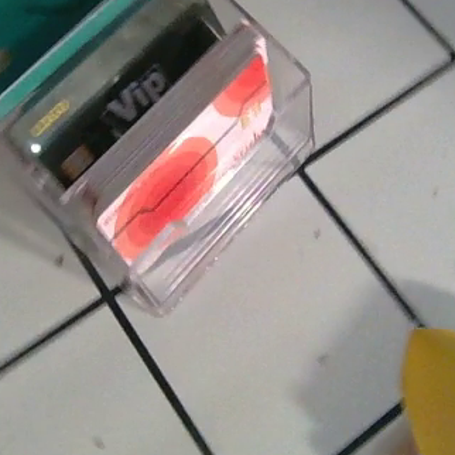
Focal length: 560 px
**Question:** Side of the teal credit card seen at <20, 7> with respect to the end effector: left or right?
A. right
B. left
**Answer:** B

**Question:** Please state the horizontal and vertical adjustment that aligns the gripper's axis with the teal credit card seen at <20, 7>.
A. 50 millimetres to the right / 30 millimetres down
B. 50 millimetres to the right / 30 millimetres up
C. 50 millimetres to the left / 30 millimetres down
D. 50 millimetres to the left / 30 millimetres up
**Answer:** D

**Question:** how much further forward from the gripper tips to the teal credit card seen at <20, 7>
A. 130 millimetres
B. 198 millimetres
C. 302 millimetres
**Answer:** A

